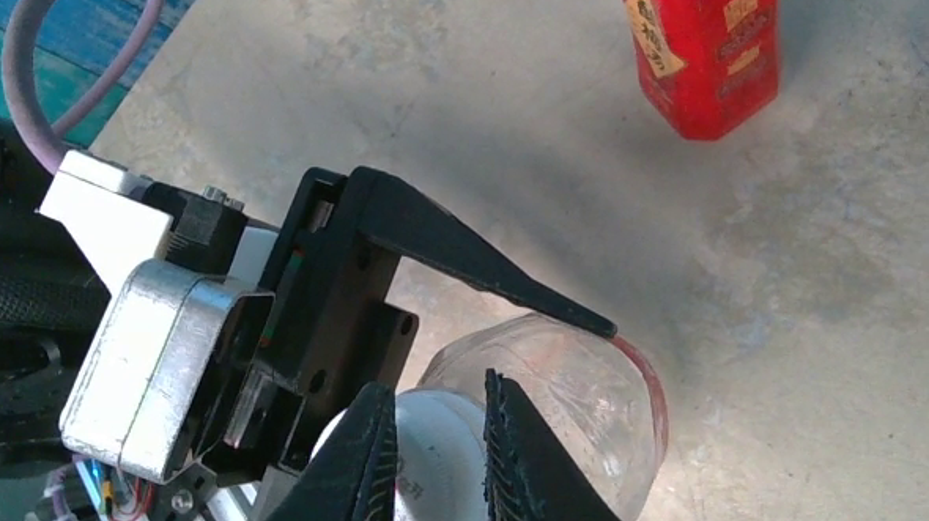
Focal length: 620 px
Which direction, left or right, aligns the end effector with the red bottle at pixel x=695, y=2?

Right, no doubt.

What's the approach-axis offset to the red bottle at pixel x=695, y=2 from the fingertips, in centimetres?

Estimated 16.1 centimetres.

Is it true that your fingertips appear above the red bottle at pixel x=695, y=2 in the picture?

No.

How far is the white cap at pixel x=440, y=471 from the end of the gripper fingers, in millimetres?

12 millimetres in a straight line.

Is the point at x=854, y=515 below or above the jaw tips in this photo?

In the photo, the point at x=854, y=515 is below the jaw tips.

